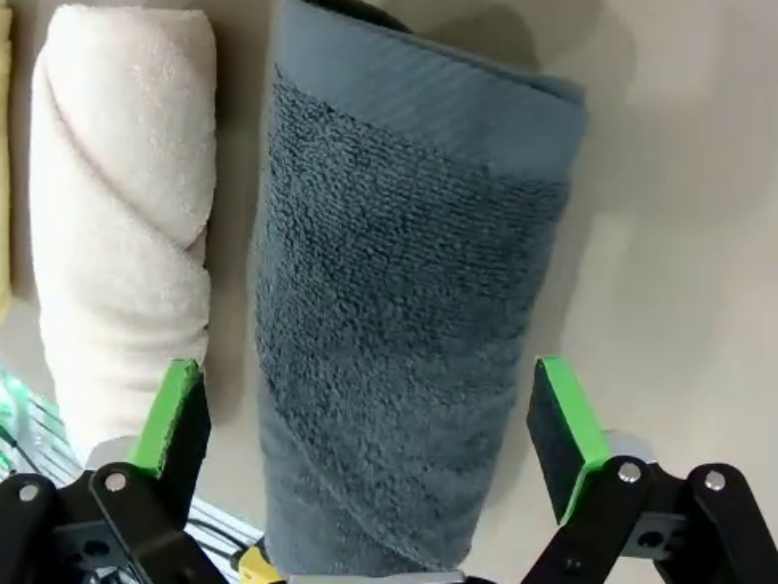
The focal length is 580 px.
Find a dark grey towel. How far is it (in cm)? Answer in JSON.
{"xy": [397, 230], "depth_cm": 14.3}
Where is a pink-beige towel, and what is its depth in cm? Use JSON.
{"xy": [125, 246], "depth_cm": 20.7}
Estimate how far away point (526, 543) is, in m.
0.234
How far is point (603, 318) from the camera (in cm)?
19.9
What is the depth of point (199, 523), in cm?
55.3
